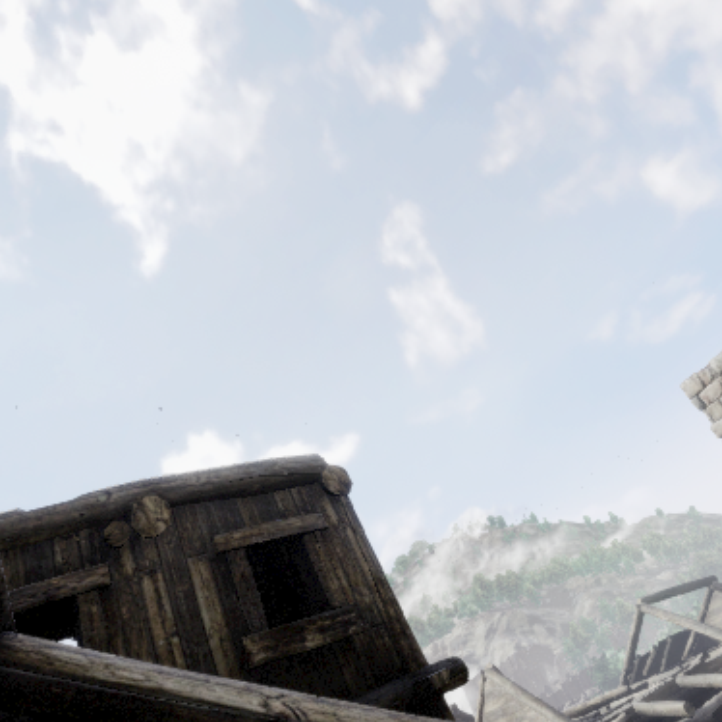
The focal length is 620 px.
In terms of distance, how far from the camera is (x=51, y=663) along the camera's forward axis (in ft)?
11.3

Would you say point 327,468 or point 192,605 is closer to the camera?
point 192,605

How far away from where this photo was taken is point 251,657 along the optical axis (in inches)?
249

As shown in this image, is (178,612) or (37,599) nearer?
(37,599)

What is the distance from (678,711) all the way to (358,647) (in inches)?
722

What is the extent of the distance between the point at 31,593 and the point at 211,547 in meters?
1.68

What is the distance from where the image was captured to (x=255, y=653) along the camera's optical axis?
6361mm

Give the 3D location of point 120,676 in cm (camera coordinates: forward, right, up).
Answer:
(348, -125, -167)

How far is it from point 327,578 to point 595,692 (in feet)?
265

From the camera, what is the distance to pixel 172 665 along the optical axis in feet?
20.1

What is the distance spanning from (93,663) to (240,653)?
316cm

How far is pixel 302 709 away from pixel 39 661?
1.40 m

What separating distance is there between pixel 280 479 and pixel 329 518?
0.76 metres

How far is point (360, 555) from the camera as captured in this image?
24.8 ft

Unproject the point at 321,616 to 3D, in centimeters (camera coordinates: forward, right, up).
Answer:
(683, -38, -273)

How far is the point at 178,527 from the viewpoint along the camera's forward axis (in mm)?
6997

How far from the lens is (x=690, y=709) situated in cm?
1947

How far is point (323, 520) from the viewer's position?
299 inches

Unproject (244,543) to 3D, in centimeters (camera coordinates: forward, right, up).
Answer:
(703, -124, -199)

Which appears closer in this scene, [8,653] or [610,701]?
[8,653]

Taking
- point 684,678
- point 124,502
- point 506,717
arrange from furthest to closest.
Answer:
point 506,717, point 684,678, point 124,502

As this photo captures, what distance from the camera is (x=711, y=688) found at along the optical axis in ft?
69.2

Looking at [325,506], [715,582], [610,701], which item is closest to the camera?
[325,506]
